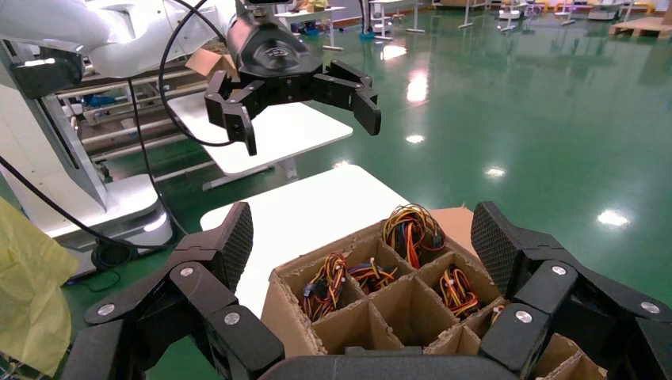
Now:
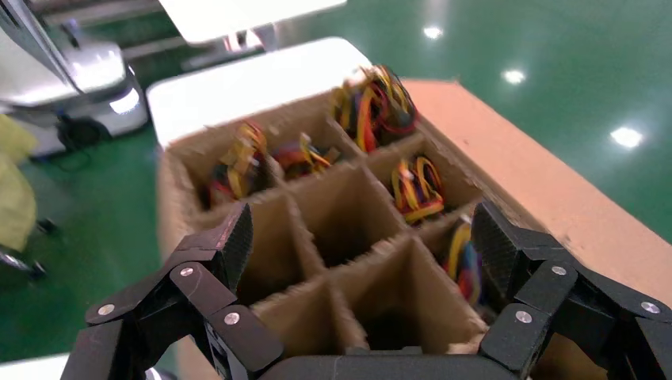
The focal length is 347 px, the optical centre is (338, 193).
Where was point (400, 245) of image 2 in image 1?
[455, 332]
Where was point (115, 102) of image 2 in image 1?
[146, 223]
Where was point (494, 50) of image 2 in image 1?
[476, 156]
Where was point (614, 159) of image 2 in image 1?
[603, 245]
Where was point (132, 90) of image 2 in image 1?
[162, 212]
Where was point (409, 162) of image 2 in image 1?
[449, 272]
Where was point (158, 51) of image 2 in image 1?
[180, 175]
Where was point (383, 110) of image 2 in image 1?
[421, 235]
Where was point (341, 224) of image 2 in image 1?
[401, 322]
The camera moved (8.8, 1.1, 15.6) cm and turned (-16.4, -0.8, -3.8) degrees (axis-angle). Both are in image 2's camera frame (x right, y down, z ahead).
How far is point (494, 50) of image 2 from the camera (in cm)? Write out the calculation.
Match in image 1: (476, 156)
Lens distortion: small
Corrected for the turn = (476, 156) rotated by (16.4, 0.8, 3.8) degrees = (498, 59)
Parallax in y = 59 - 50 = 9 px, too small to triangulate
Estimated depth ≈ 213.2 cm
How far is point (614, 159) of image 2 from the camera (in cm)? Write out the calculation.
Match in image 1: (603, 245)
Lens distortion: small
Corrected for the turn = (603, 245) rotated by (16.4, 0.8, 3.8) degrees = (608, 163)
Parallax in x = 608 - 614 = -6 px, too small to triangulate
Estimated depth ≈ 151.6 cm
